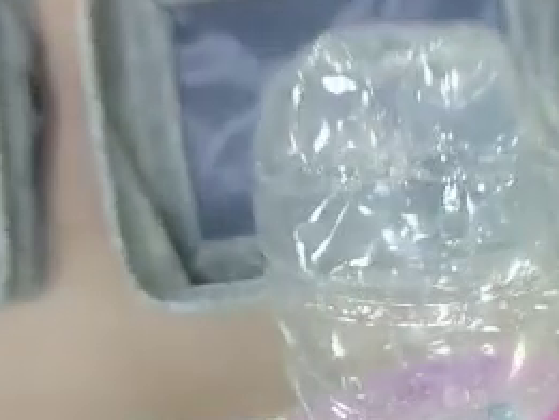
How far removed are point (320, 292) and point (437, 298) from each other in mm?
17

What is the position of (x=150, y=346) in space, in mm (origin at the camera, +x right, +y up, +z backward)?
(-91, -92, -532)

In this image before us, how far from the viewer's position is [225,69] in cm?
50.3

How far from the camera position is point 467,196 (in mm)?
107

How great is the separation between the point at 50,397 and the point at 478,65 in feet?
1.645

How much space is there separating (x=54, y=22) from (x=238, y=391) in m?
0.287

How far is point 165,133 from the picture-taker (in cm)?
50.2

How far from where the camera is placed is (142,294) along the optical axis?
0.441m

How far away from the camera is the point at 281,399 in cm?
52.6

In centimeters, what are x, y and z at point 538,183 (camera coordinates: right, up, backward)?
(3.8, 0.5, -10.9)

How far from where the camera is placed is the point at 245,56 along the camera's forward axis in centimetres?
50.1

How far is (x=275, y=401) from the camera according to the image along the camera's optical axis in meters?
0.526

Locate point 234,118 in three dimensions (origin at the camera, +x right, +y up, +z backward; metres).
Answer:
(-0.030, 0.059, -0.505)

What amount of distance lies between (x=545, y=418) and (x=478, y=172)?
0.037m

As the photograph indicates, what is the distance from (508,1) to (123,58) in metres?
0.247

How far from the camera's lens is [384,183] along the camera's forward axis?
0.109 m

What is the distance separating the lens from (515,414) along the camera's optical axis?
10.2 cm
